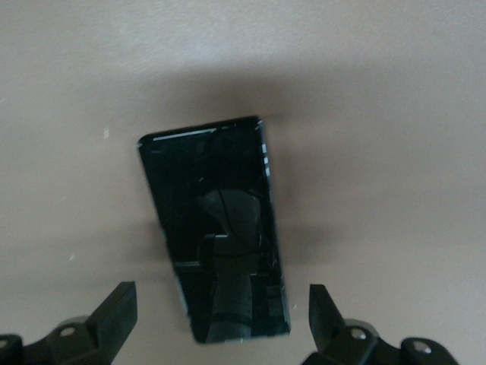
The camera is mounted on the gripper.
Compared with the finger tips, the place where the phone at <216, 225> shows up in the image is higher.
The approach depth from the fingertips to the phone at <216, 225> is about 2.0 centimeters.
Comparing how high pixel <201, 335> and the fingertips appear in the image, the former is lower.
